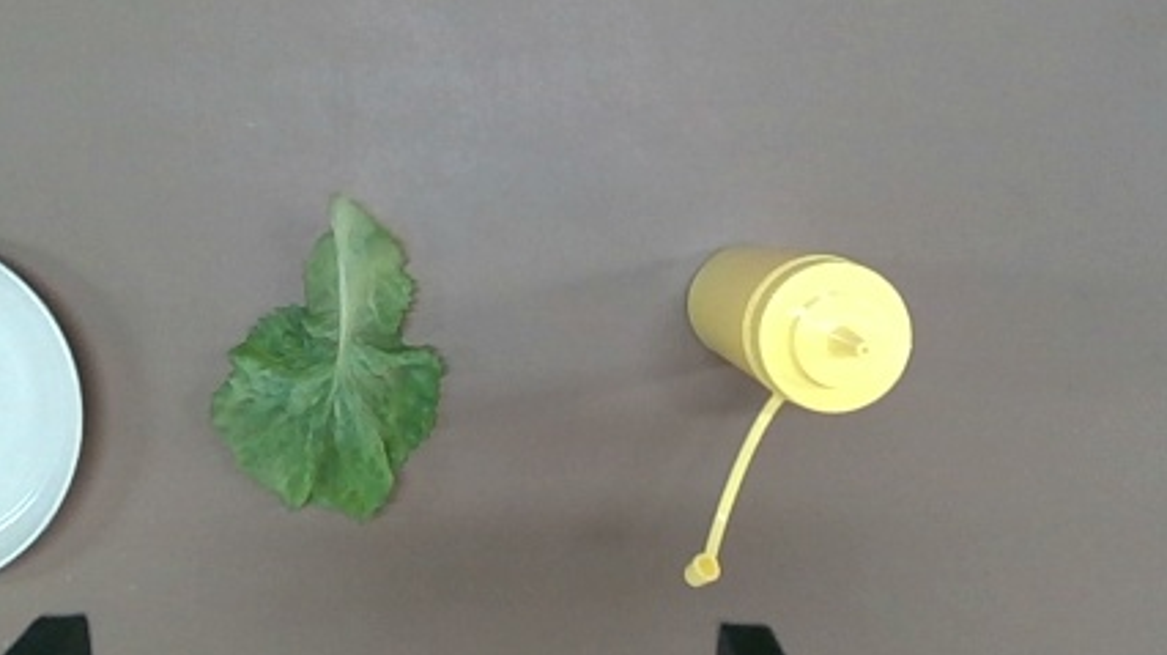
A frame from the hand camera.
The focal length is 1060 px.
**The yellow squeeze bottle stays where it is. Does the green lettuce leaf need to be moved left or right to reach it?**
right

**Hey, can you tell me if the green lettuce leaf is wider than 200 mm? (Y/N)**
N

